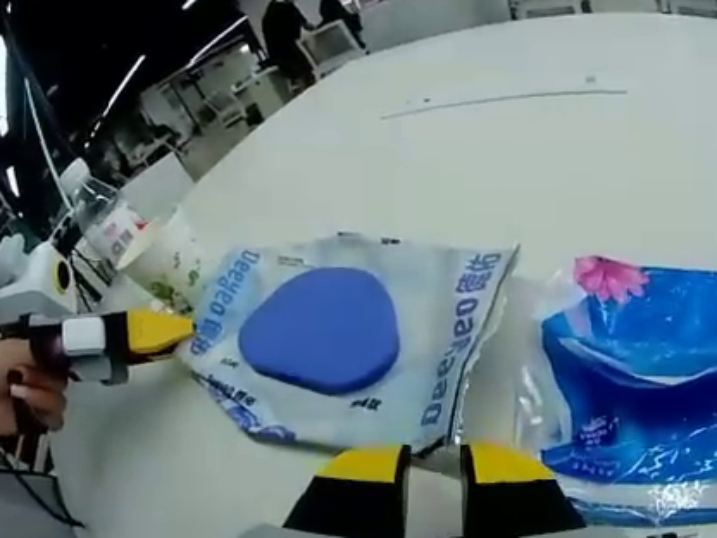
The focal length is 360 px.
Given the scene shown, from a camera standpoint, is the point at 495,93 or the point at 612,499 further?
the point at 495,93

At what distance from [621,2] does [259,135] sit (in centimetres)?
284.9

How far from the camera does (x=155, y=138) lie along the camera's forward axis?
4722 mm

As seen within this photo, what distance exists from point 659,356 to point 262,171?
51.1cm

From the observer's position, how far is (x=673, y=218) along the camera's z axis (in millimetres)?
141

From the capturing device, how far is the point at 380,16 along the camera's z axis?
0.945 metres

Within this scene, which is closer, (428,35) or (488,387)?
(488,387)

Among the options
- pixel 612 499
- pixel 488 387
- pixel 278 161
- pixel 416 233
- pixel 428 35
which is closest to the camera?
pixel 612 499

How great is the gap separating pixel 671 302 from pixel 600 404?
0.062 meters

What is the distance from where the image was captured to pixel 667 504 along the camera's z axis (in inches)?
2.65

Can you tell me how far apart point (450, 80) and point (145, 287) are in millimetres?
450

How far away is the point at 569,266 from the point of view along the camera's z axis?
0.157 metres

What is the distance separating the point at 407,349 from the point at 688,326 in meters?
0.127

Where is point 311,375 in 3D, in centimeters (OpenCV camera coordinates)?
(-2.5, 5.2, 17.6)

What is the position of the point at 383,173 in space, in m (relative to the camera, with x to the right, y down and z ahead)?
(0.020, -0.085, 0.316)

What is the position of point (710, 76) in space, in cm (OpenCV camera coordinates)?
(37.5, -23.2, 21.6)

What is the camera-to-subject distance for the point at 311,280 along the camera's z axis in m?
0.228

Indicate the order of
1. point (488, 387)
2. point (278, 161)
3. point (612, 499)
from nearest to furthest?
point (612, 499)
point (488, 387)
point (278, 161)

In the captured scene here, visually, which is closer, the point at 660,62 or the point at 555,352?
the point at 555,352

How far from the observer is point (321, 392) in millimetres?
174

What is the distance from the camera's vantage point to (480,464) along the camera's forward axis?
0.086m

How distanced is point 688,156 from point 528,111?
0.162 meters

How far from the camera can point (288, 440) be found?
6.50 inches
